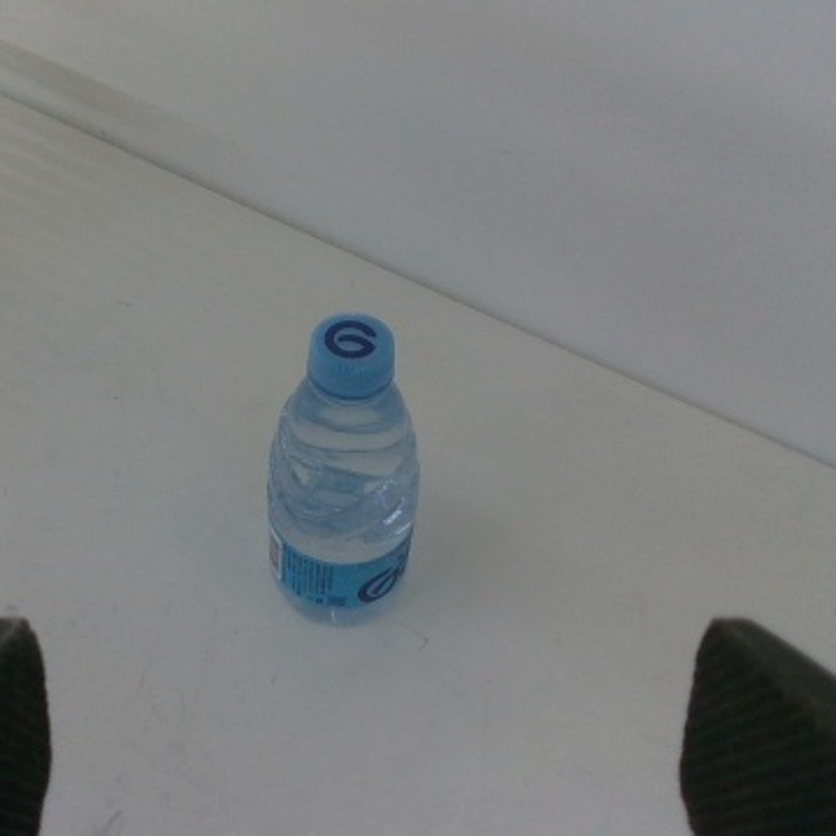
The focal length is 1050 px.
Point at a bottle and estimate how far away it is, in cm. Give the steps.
Position in the image: (344, 463)
Edge pixels: (269, 463), (420, 473)
Size in the image = √((420 − 269)² + (473 − 463)²) = 151 px
True size ≈ 6.2 cm
Depth = focal length × true size / size in the image = 1050 × 6.2 / 151 = 43.1 cm
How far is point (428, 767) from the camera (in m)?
0.449
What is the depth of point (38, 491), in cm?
53.4
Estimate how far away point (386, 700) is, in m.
0.470
